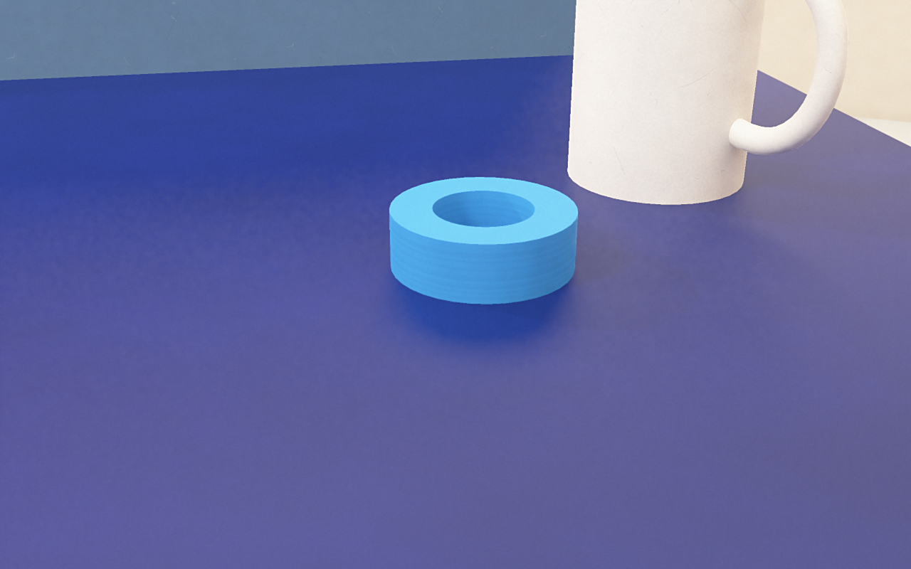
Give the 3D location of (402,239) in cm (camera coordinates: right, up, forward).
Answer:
(-1.6, 1.4, 31.8)

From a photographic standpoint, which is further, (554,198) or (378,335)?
(554,198)

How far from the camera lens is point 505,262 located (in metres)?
0.308

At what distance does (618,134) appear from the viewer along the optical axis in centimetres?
38.4

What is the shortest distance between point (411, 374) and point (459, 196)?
0.088 m

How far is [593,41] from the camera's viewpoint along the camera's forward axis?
0.381 metres

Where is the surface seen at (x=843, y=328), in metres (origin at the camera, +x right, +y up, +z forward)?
(0.109, -0.013, 0.299)

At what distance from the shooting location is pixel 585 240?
358 millimetres

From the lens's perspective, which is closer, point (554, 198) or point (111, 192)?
point (554, 198)

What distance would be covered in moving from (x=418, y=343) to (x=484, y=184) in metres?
0.081

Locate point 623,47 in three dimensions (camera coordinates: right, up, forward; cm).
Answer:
(5.9, 8.3, 37.1)

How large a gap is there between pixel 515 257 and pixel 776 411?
0.285ft

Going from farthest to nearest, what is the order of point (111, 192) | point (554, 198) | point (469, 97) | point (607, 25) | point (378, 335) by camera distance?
1. point (469, 97)
2. point (111, 192)
3. point (607, 25)
4. point (554, 198)
5. point (378, 335)

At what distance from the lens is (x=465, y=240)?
30.7 cm

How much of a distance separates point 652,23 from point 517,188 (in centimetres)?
7.6

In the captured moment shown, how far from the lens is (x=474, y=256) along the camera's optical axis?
0.306m

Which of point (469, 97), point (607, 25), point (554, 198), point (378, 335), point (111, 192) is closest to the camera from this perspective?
point (378, 335)

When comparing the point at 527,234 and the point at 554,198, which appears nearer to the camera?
the point at 527,234

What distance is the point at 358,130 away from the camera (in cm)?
47.2

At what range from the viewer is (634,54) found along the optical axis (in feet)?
1.215

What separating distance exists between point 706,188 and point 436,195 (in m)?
0.109

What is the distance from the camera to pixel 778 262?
0.342m

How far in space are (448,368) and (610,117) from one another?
147mm
